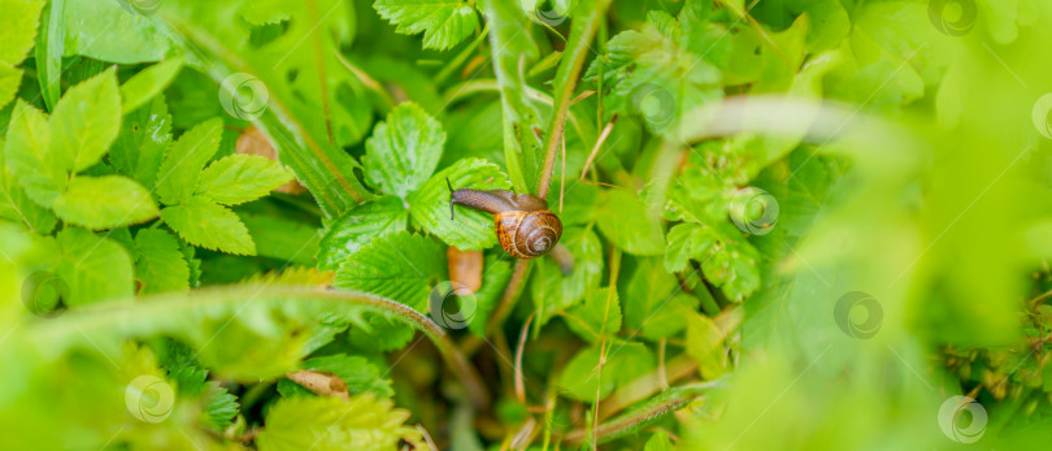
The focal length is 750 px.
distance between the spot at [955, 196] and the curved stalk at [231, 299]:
22.1 cm
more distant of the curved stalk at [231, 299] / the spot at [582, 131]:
The spot at [582, 131]
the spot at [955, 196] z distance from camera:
23.0 cm
